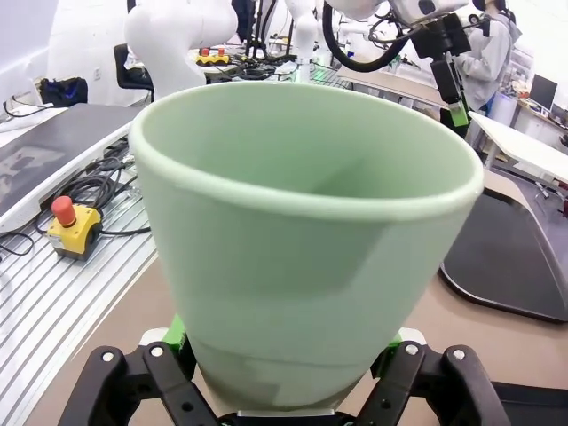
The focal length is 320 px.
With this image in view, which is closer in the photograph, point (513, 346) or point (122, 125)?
point (513, 346)

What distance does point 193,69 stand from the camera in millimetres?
549

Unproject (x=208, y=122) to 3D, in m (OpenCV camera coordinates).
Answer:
(-0.026, -0.032, 0.101)

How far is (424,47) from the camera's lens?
40.4cm

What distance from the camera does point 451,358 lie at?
0.283 feet

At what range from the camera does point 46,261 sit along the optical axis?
0.456 metres

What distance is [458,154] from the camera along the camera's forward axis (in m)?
0.076

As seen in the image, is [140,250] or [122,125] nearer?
[140,250]

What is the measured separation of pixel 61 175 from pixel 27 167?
5.05 inches

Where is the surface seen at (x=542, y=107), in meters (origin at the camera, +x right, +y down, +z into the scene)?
(2.893, -1.263, 2.591)

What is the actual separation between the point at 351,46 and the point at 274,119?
12.335 feet

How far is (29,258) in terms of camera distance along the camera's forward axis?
1.481 ft

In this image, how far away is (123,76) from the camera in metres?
2.035

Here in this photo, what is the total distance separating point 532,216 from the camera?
0.523 metres

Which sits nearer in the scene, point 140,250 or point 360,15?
point 360,15

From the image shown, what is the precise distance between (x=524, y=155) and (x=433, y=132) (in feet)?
4.128

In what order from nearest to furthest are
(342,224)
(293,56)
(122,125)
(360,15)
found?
1. (342,224)
2. (360,15)
3. (122,125)
4. (293,56)

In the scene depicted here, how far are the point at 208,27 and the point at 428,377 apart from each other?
645mm

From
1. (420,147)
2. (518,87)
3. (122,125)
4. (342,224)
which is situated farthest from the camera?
(518,87)

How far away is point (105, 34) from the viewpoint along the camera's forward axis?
7.657ft

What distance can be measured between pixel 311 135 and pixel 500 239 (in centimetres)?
48.8

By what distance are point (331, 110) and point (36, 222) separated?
67.5 centimetres

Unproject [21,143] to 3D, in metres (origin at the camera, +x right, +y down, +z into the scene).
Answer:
(-0.745, -0.218, 0.667)
